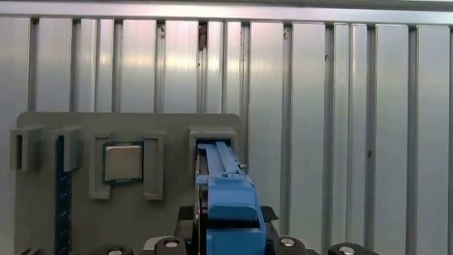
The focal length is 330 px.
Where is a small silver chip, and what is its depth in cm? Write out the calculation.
Position in the image: (122, 157)
Endpoints: (104, 163), (141, 163)
Size in the image = 141 - 104 = 37 px
Actual size ~ 3.2 cm
Distance from the camera = focal length * actual size / size in the image = 330 * 3.2 / 37 = 28.5 cm
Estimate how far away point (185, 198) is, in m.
0.295
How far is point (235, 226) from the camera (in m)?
0.119
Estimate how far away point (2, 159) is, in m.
0.306
